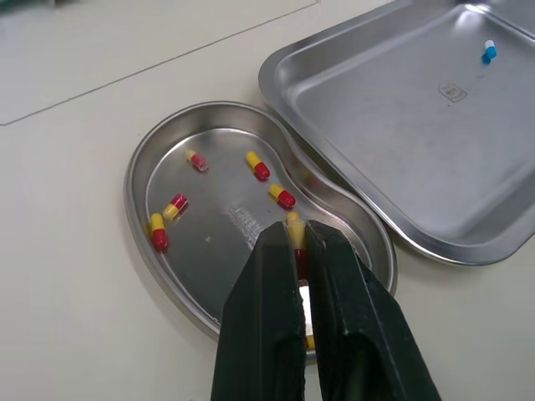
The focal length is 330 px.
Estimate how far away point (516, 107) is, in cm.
27.4
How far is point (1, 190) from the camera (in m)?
0.22
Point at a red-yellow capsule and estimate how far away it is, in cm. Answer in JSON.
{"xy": [285, 198], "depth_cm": 21.6}
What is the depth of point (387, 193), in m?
0.23
